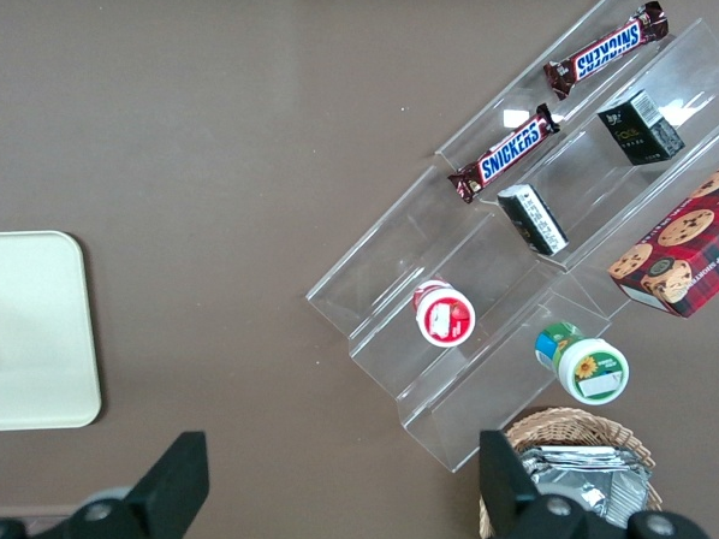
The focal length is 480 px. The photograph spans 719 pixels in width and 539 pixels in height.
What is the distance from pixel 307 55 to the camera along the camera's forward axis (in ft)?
1.89

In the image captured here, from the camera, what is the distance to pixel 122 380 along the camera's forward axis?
2.078 ft

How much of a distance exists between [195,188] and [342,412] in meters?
0.34

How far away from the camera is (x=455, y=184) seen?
1.715 ft

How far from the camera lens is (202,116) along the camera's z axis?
587mm

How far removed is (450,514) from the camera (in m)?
0.66

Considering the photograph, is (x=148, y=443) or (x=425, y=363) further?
(x=148, y=443)

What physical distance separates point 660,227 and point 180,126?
1.736 ft

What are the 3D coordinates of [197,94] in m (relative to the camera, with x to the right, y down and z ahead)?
(-0.194, -0.210, 0.584)

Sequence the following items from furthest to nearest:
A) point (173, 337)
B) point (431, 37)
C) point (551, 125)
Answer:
point (173, 337) > point (431, 37) > point (551, 125)

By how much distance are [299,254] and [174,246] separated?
0.16 m

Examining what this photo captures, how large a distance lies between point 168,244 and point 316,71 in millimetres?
281

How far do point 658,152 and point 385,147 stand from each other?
0.955 feet

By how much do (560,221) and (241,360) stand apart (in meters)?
0.44

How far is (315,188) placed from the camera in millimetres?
596

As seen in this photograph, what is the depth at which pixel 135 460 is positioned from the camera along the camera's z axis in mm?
647

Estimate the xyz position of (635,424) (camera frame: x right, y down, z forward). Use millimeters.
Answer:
(371, 208, 632)

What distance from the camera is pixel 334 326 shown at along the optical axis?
620mm

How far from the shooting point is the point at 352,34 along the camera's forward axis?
57.2 cm

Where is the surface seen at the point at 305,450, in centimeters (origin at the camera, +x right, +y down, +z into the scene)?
(-7.1, 24.3, 64.2)

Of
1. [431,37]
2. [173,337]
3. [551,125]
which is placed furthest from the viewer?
[173,337]

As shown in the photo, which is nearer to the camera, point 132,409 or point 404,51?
point 404,51

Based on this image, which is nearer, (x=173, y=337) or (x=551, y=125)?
(x=551, y=125)
